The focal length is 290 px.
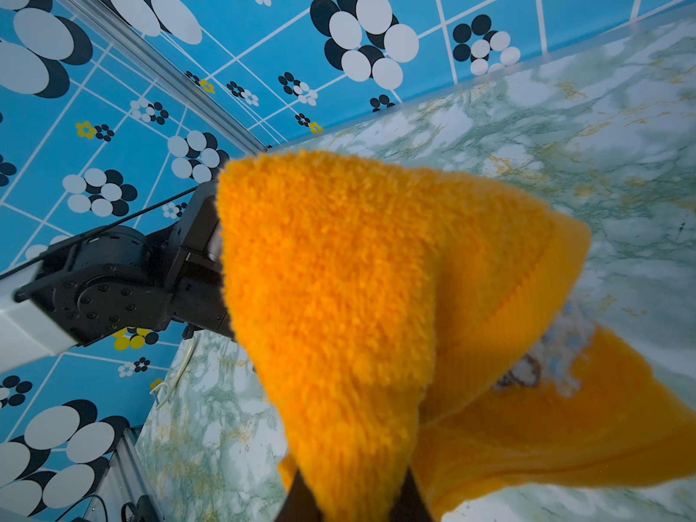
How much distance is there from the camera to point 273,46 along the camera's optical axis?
1.720ft

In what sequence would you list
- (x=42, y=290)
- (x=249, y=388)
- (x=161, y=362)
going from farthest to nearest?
1. (x=161, y=362)
2. (x=249, y=388)
3. (x=42, y=290)

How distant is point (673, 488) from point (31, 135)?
0.915 metres

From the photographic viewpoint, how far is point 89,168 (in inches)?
22.68

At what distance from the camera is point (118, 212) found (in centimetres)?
61.9

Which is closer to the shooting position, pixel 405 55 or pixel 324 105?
pixel 405 55

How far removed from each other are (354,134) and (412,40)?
0.538 feet

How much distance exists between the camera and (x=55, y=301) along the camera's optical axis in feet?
0.674

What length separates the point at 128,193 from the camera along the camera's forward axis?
0.628 m

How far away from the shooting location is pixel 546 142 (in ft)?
1.047

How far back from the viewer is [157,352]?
0.675 metres

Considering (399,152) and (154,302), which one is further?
(399,152)

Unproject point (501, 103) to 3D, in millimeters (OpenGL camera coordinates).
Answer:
(194, 186, -373)

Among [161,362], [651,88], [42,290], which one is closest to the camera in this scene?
[42,290]

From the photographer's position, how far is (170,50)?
60.7cm

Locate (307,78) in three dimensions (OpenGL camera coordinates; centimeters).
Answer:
(-8.0, 33.5, -56.4)

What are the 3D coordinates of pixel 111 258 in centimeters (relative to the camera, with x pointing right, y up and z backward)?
(-18.1, 0.2, -21.7)

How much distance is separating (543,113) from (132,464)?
34.02 inches

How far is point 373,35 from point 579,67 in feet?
0.924

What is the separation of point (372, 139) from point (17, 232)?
0.661 meters

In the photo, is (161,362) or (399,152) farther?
(161,362)

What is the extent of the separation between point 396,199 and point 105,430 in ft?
2.792

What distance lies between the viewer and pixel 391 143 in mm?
472
